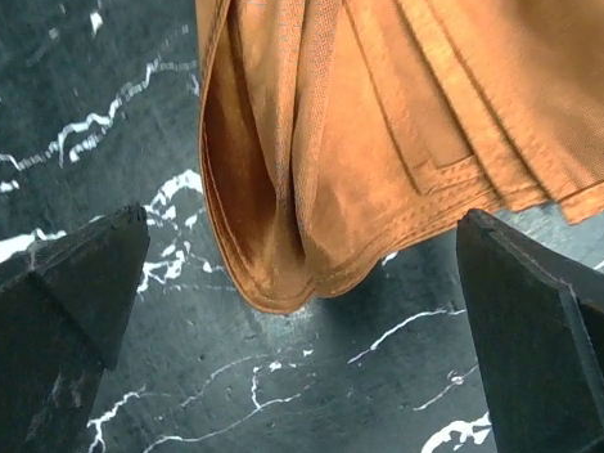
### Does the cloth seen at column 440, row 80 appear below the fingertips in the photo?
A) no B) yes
A) no

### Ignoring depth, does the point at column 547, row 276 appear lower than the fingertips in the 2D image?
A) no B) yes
B) yes

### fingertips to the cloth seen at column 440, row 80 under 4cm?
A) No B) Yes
A) No

